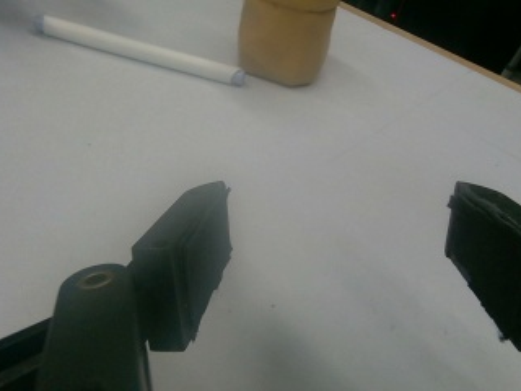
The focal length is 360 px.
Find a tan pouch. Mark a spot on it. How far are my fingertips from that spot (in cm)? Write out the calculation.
Where the fingertips would meet: at (338, 215), depth ≈ 11.2 cm
Tan pouch: at (285, 26), depth ≈ 23.7 cm
Ahead = object depth - fingertip depth = 23.7 - 11.2 = 12.5 cm
Right of the fingertips ≈ -2.5 cm
Down from the fingertips ≈ -12.0 cm
Straight-line distance = sqrt(ahead^2 + right^2 + down^2) = sqrt(12.5^2 + (-2.5)^2 + (-12.0)^2) = 17.5 cm
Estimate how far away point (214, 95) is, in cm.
23.9
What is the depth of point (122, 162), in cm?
17.5
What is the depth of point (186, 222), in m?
0.075
